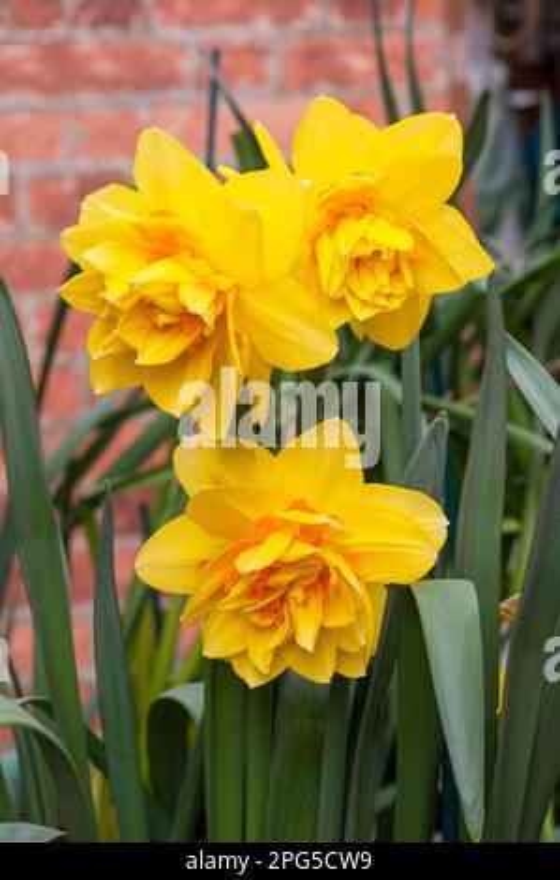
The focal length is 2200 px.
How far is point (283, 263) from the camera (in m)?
0.69
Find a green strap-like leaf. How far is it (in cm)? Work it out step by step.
Position in the image: (486, 508)
Opposite edges: (489, 777), (493, 283)
Size in pixels = √((493 − 489)² + (777 − 283)²) = 494 px
Actual size ≈ 17.0 cm
Distance = focal length × actual size / size in pixels = 2200 × 17.0 / 494 = 75.7 cm
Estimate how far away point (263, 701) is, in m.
0.76
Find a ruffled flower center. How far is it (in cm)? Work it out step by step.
Position in the image: (285, 588)
Opposite edges: (190, 601), (358, 579)
Size in pixels = √((358 − 190)² + (601 − 579)²) = 169 px
Actual size ≈ 5.3 cm
Distance = focal length × actual size / size in pixels = 2200 × 5.3 / 169 = 69.0 cm
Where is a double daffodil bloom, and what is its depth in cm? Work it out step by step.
Position in the image: (291, 555)
Opposite edges: (137, 562), (441, 543)
Size in pixels = √((441 − 137)² + (562 − 543)²) = 305 px
Actual size ≈ 9.7 cm
Distance = focal length × actual size / size in pixels = 2200 × 9.7 / 305 = 70.0 cm
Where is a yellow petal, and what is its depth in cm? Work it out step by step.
Position in the image: (394, 534)
Opposite edges: (343, 523), (441, 545)
Size in pixels = √((441 − 343)² + (545 − 523)²) = 100 px
Actual size ≈ 3.2 cm
Distance = focal length × actual size / size in pixels = 2200 × 3.2 / 100 = 70.4 cm
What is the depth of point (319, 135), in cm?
71.3
